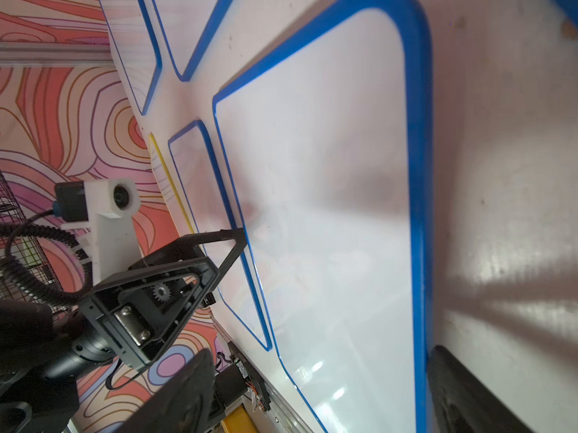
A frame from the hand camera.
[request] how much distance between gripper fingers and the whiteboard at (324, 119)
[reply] 4.1 in.
